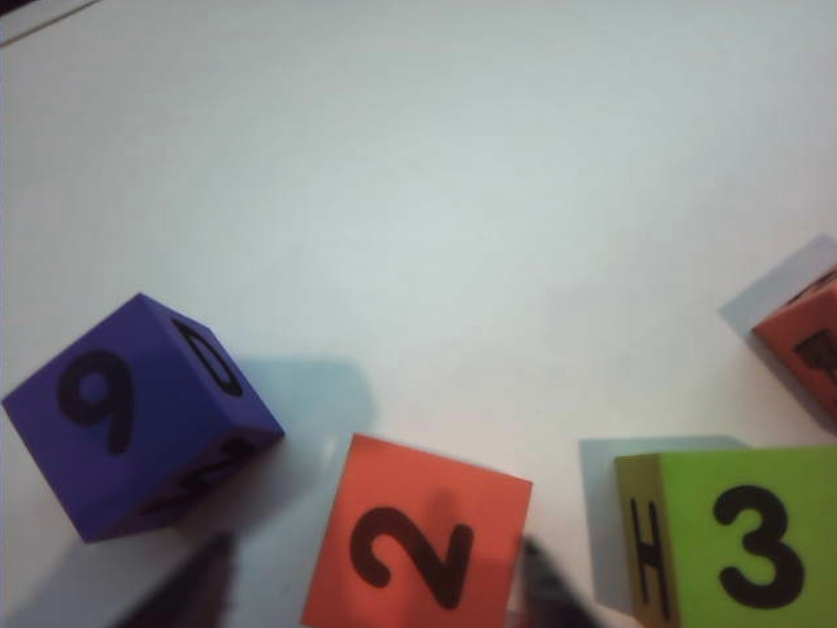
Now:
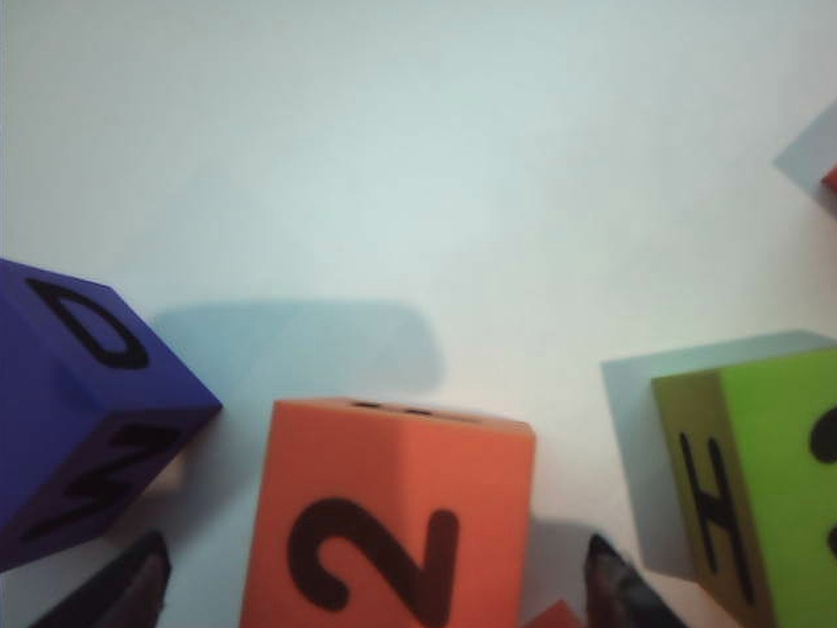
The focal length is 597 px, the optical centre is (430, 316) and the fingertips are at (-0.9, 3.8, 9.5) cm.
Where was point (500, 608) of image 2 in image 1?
[495, 600]
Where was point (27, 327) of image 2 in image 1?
[180, 357]
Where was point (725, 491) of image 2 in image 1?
[657, 540]
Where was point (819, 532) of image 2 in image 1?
[714, 571]
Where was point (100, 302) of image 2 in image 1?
[209, 342]
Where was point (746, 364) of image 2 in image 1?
[679, 452]
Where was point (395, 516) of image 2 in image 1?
[429, 525]
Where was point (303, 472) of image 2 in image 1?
[368, 487]
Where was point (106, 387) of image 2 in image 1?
[229, 407]
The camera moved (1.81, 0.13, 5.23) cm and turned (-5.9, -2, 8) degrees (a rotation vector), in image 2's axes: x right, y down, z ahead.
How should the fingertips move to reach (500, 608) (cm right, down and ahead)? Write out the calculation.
Same point in image 1: (495, 600)
Lens distortion: small
With the camera's turn undone = (495, 600) rotated by (5.9, 2, -8) degrees = (546, 517)
Parallax in y = 517 - 608 = -91 px
Pixels from centre = 517 - 316 = 201 px
Depth = (focal length · move down - pixels from centre · move ahead) / parallax = (597 · 0.13 - 201 · 5.23) / (-91) = (77.61 - 1051.23) / (-91) = -973.62 / (-91) = 10.7 cm
Right of the camera = (x - centre x) · depth / focal length = (500 - 430) · 10.7 / 597 = 1.3 cm
Down from the camera = (y - centre y) · depth / focal length = (608 - 316) · 10.7 / 597 = 5.2 cm
Offset = (right, down, depth) - fingertips = (1.3, 5.2, 10.7) - (-0.9, 3.8, 9.5) = (2.2, 1.4, 1.2) cm
Is that point where the fingertips would close? maybe
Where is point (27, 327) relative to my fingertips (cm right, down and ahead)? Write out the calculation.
Same point in image 1: (180, 357)
Lens distortion: small
With the camera's turn undone = (180, 357) rotated by (5.9, 2, -8) degrees = (209, 328)
Parallax in x = 209 - 27 = 182 px
Pixels from centre = 209 - 430 = -221 px
Depth = (focal length · move right - pixels from centre · move ahead) / parallax = (597 · 1.81 - (-221) · 5.23) / 182 = (1080.57 - (-1155.83)) / 182 = 2236.4 / 182 = 12.3 cm
Right of the camera = (x - centre x) · depth / focal length = (27 - 430) · 12.3 / 597 = -8.3 cm
Down from the camera = (y - centre y) · depth / focal length = (327 - 316) · 12.3 / 597 = 0.2 cm
Offset = (right, down, depth) - fingertips = (-8.3, 0.2, 12.3) - (-0.9, 3.8, 9.5) = (-7.4, -3.6, 2.8) cm
Is that point where the fingertips would close? no
